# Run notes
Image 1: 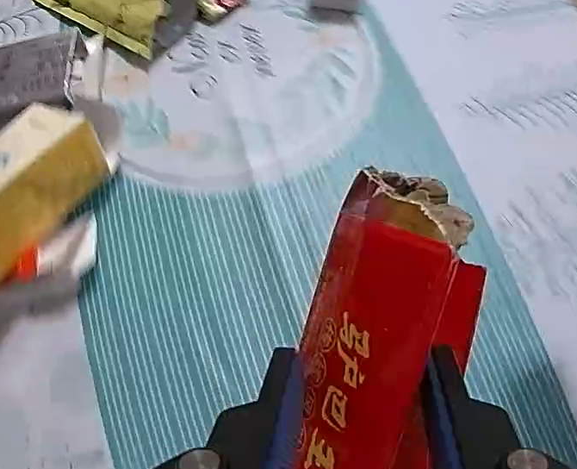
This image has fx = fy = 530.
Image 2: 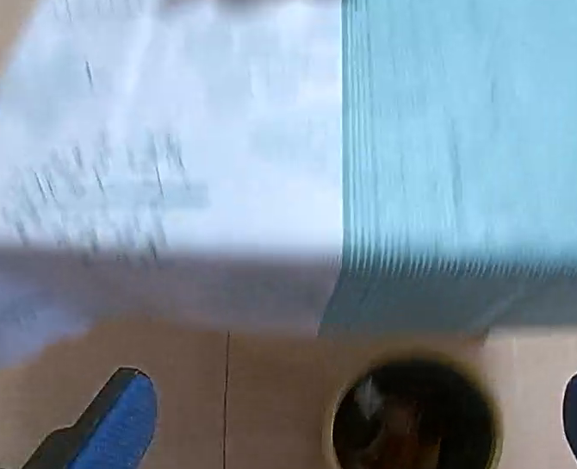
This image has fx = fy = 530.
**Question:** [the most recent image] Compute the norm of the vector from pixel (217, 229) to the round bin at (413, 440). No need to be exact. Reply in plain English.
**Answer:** I get 64 cm.

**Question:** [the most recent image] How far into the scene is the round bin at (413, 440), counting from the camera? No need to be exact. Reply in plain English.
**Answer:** I'd say 78 cm.

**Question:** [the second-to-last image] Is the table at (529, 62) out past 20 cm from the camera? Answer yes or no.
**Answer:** yes

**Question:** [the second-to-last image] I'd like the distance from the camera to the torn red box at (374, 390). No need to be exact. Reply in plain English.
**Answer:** Around 11 cm.

